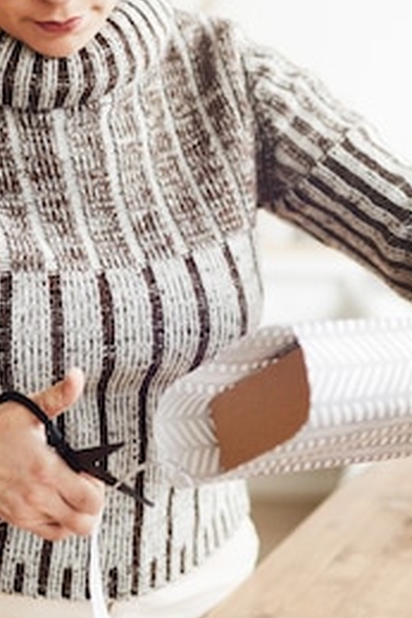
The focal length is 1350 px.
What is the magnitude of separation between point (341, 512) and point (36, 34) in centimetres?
63

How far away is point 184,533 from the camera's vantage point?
135 cm

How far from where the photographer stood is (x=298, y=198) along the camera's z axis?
1.40 meters

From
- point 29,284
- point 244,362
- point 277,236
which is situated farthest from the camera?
point 277,236

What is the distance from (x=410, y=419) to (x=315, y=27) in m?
4.23

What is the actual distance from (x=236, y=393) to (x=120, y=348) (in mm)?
413

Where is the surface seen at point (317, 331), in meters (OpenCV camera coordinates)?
(0.07, 0.01, 0.84)

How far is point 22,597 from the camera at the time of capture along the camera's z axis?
1.27m

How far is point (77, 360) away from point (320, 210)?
30 centimetres

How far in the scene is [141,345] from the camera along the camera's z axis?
129cm

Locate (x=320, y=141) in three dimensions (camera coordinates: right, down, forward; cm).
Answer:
(11, -17, 136)

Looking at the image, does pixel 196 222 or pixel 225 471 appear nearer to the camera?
pixel 225 471

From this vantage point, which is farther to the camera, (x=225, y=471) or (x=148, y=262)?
(x=148, y=262)

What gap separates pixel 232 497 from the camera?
147 centimetres

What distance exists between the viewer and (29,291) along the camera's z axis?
4.19 ft

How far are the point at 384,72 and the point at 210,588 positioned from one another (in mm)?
3797

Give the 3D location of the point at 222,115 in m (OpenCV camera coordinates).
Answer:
(0.02, -0.20, 1.37)

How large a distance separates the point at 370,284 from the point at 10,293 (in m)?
3.18

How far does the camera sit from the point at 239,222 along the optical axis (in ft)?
4.49

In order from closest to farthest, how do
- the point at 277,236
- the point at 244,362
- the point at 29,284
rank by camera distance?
the point at 244,362, the point at 29,284, the point at 277,236

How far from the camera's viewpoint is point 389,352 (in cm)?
86

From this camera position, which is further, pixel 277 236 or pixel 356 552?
pixel 277 236

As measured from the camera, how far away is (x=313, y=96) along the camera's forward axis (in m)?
1.38
